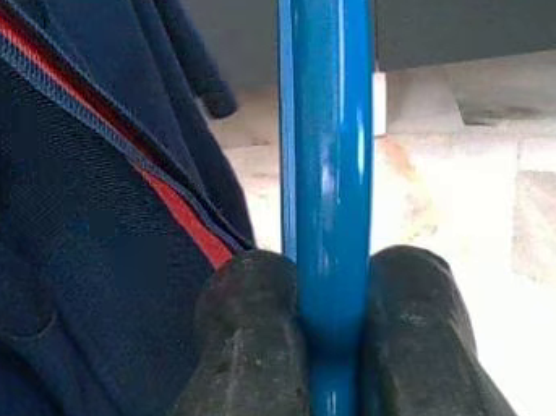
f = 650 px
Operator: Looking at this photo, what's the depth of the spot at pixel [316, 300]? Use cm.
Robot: That's 7.7 centimetres.
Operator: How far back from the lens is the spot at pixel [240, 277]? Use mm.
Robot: It's roughly 85 millimetres from the lens.
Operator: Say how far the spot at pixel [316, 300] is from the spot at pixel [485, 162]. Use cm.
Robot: My estimate is 98.1 centimetres.
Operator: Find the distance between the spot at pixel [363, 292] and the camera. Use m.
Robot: Estimated at 0.079 metres.
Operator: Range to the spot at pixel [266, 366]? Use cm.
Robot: It's 6.7 centimetres away.
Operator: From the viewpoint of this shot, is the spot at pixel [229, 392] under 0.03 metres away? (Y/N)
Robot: N
